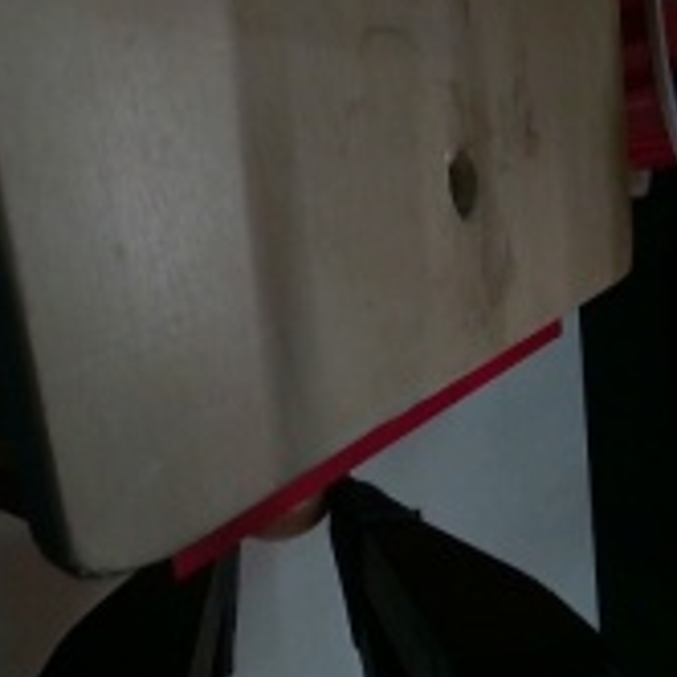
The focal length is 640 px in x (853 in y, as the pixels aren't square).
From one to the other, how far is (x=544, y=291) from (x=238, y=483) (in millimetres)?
69

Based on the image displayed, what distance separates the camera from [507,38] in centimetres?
10.5

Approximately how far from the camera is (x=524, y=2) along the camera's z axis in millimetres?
109

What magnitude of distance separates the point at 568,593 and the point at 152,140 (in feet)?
1.11

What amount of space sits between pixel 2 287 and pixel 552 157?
0.10 m

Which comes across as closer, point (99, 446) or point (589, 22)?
point (99, 446)

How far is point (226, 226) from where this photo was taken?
2.60 inches

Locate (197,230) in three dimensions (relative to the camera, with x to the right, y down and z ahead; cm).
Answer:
(-1.4, -0.8, 6.4)

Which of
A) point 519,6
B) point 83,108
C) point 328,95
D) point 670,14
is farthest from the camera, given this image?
point 670,14

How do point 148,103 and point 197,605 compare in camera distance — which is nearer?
point 148,103

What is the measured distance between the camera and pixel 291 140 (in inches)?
2.85

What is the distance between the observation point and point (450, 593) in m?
0.09

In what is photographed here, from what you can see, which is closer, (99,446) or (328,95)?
(99,446)

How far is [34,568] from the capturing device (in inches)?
5.51

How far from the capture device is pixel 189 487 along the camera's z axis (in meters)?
0.06

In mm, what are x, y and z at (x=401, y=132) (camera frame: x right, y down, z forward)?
(8, -20, 87)

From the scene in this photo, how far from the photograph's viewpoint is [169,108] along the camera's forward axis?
6.1cm

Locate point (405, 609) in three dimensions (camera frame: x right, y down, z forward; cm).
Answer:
(0.9, 2.9, 8.9)

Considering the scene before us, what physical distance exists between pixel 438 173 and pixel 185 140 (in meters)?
0.04

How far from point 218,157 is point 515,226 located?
0.06 metres

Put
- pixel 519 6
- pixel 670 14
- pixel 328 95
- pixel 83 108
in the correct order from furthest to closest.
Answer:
pixel 670 14, pixel 519 6, pixel 328 95, pixel 83 108

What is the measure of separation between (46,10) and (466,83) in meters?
0.06

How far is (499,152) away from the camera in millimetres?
104
